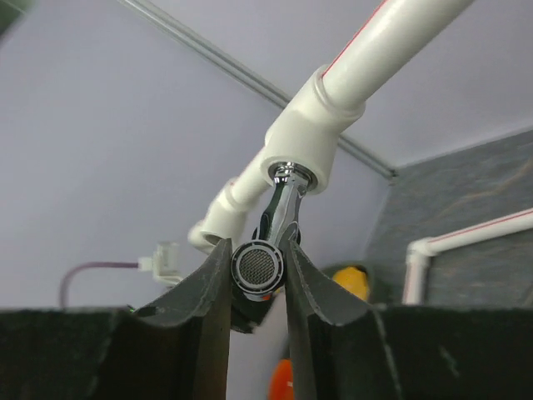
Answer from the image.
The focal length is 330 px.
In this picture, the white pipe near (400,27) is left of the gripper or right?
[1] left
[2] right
[2]
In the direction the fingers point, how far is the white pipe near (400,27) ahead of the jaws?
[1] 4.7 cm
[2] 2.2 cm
[1]
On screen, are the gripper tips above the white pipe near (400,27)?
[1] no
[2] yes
[1]
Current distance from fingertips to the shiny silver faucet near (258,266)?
2.2 cm.
